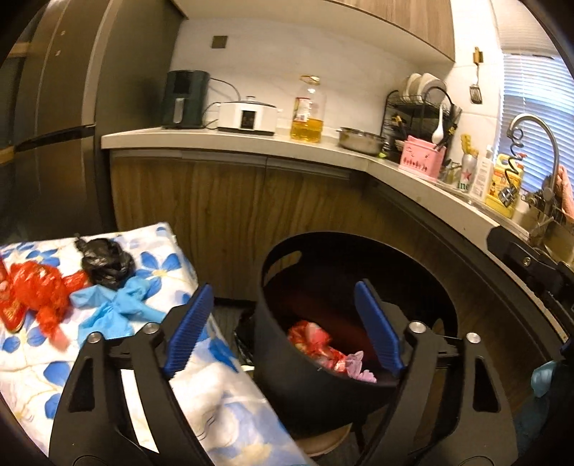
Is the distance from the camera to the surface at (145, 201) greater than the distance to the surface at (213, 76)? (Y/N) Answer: N.
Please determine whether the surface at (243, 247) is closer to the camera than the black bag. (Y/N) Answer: N.
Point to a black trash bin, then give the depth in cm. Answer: (344, 257), 31 cm
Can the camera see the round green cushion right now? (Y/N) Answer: N.
